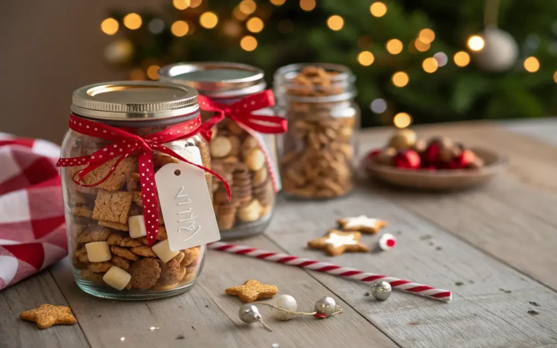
The estimated width of the red and white striped straw at [334, 270] is 0.6 centimeters.
The object referred to as the white gift tag at [186, 203] is roughly 6.2 centimeters long.
The breadth of the white gift tag at [186, 203] is about 3.2 centimeters.
A gripper closing on the glass mason jar at [121, 198] needs an opening of about 9.0 centimeters.
For the glass mason jar at [121, 198] versus the silver metal jar lid at [134, 100], the larger object is the glass mason jar.
In the real world, the longest dimension of the red polka dot ribbon at [144, 158] is about 10.4 centimeters.
